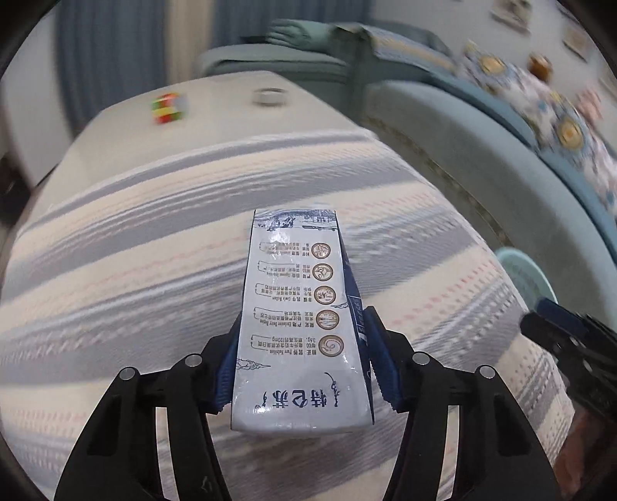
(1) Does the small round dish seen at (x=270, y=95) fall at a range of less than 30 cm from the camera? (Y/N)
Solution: N.
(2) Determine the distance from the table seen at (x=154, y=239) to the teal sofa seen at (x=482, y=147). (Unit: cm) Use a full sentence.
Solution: distance from the table seen at (x=154, y=239) to the teal sofa seen at (x=482, y=147) is roughly 87.0 cm
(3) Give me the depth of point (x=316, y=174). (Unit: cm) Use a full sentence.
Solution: Relative to the camera, point (x=316, y=174) sits at a depth of 28.6 cm.
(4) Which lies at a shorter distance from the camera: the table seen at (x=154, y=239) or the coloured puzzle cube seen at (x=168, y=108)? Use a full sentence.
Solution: Of the table seen at (x=154, y=239) and the coloured puzzle cube seen at (x=168, y=108), nearest the camera position is the table.
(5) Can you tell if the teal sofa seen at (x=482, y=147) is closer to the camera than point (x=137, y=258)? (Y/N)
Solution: N.
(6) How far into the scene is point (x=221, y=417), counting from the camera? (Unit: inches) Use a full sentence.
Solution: In this image, the depth of point (x=221, y=417) is roughly 4.9 in.
